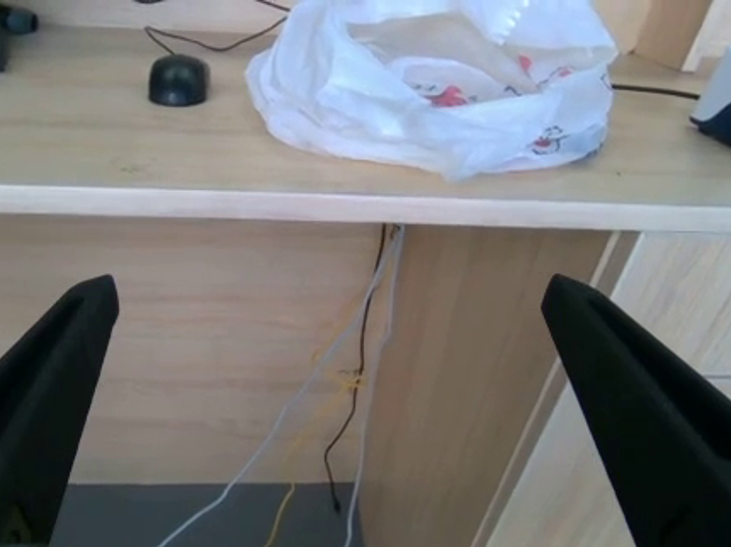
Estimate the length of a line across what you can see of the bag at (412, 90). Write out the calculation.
Real size ~ 27.4 cm
Edges: (250, 90), (609, 90)
Size in the image = 609 - 250 = 359 px
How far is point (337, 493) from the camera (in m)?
1.168
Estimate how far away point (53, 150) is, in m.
0.374
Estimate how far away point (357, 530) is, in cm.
112.2
